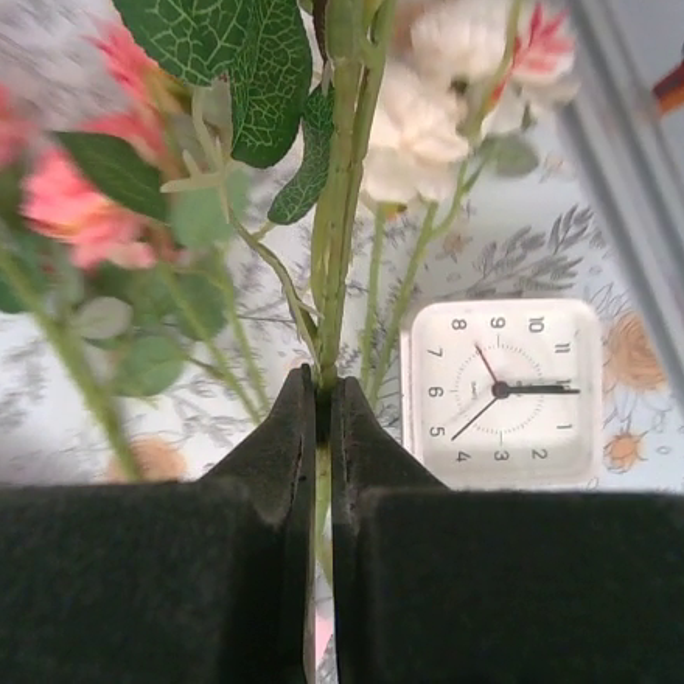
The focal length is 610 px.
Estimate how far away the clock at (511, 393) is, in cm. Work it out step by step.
Actual size ≈ 8.7 cm
Edges: (403, 396), (601, 391)
Size in pixels = √((601 - 403)² + (396 - 391)²) = 198 px
Depth = focal length × actual size / size in pixels = 610 × 8.7 / 198 = 26.8 cm
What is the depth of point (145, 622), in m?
0.030
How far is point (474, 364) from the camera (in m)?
0.269
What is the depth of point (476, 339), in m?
0.269
